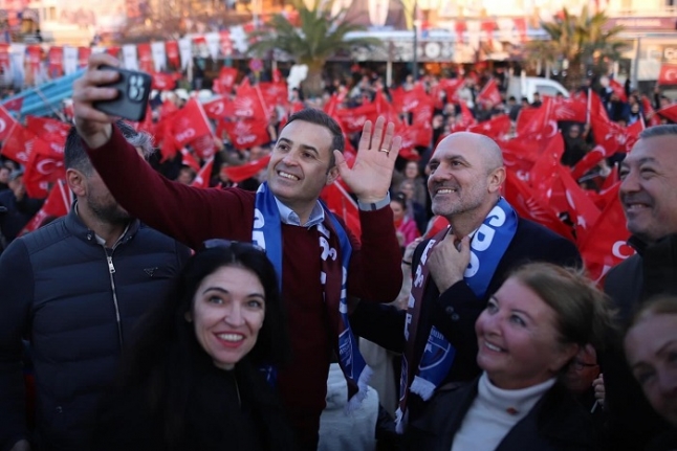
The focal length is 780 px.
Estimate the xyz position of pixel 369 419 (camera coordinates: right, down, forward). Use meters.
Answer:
(0.14, 0.85, 3.43)

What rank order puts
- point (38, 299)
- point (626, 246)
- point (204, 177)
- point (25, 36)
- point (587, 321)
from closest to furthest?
point (587, 321) → point (38, 299) → point (626, 246) → point (204, 177) → point (25, 36)

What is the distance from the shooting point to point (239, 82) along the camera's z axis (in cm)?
3478

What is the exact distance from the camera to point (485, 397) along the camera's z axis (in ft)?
7.05

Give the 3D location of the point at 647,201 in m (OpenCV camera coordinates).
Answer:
(1.03, -0.08, 2.61)

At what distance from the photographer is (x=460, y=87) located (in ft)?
63.7

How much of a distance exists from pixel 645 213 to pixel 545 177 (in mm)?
3502

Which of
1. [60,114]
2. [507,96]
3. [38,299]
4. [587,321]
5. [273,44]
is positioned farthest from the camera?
[273,44]

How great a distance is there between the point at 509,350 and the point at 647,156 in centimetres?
98

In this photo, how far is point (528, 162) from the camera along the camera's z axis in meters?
7.30

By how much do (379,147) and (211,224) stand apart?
639 mm

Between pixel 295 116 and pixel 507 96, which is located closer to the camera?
pixel 295 116

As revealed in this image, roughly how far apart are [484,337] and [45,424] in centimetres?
152

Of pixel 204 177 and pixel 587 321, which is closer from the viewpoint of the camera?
pixel 587 321

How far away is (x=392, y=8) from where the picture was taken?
41312 mm

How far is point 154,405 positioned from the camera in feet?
6.64

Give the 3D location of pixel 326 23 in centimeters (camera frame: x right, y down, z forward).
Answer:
(-49, -825, 3184)

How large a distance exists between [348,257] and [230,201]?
50 cm

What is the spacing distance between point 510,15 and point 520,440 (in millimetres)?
39938

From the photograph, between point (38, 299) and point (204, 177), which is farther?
point (204, 177)

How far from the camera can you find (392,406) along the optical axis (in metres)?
4.61

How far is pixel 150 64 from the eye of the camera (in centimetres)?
2508

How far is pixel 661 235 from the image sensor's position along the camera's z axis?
2551 mm
